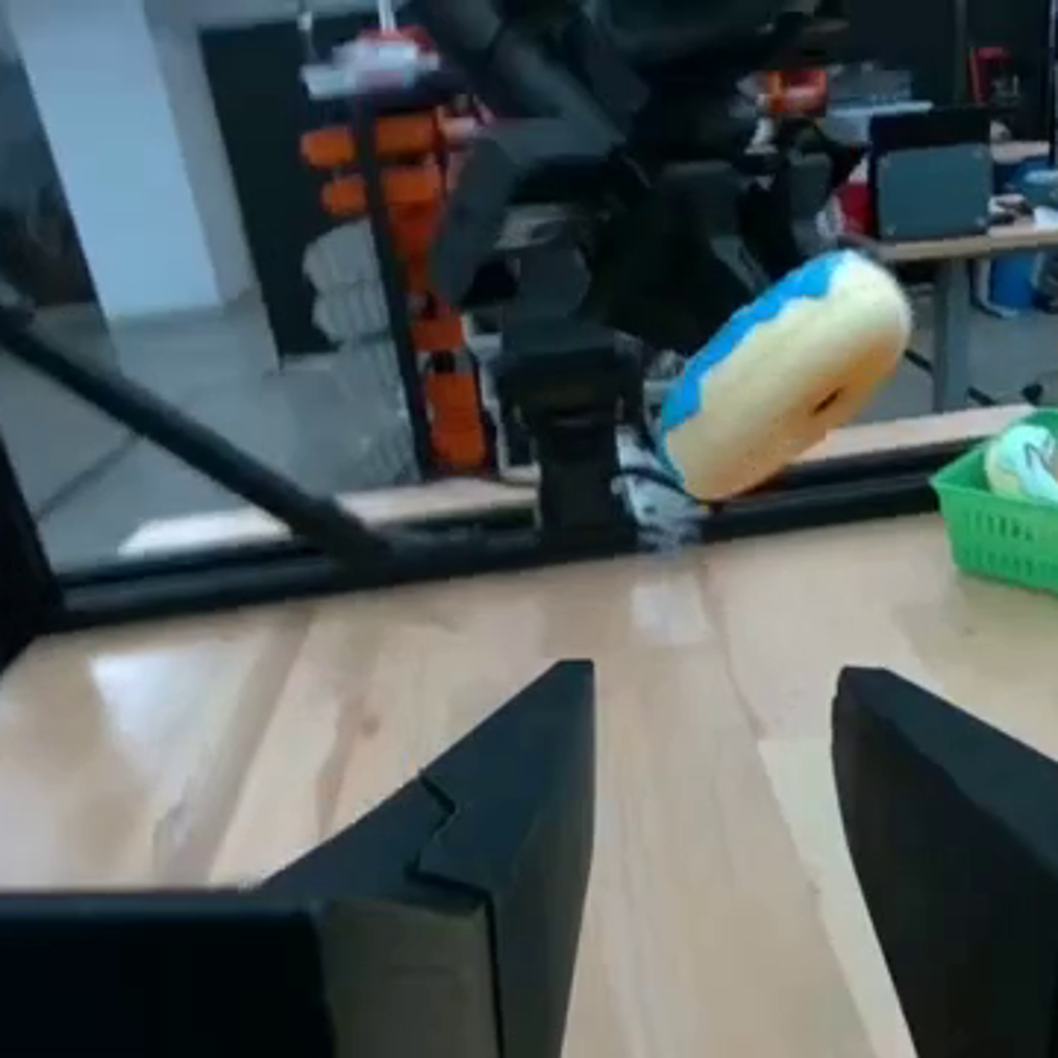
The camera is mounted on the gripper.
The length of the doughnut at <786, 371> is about 7.7 cm.
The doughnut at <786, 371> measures 3.9 cm across.
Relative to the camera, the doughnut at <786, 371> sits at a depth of 24.6 cm.
